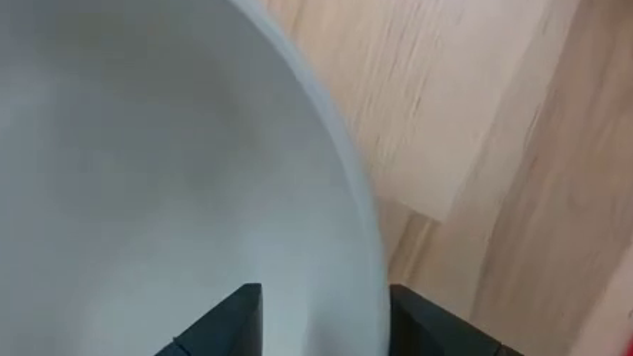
What's the horizontal offset of the white bowl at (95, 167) from the tool tip in this view?
A. 7.4 centimeters right B. 7.4 centimeters left
B. 7.4 centimeters left
In the approach direction, what's the distance between the fingertips and the white bowl?
A. 11.0 centimeters B. 5.3 centimeters C. 2.5 centimeters D. 23.0 centimeters
B. 5.3 centimeters
